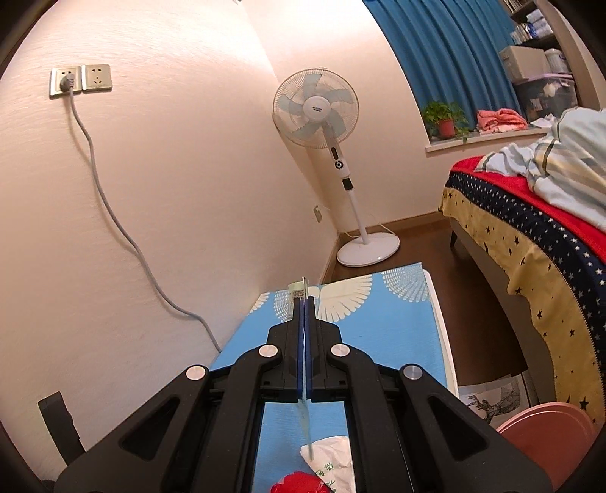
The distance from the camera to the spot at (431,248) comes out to 1148 mm.
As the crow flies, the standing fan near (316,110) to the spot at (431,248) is 934 mm.
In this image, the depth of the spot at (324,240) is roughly 1323 mm.
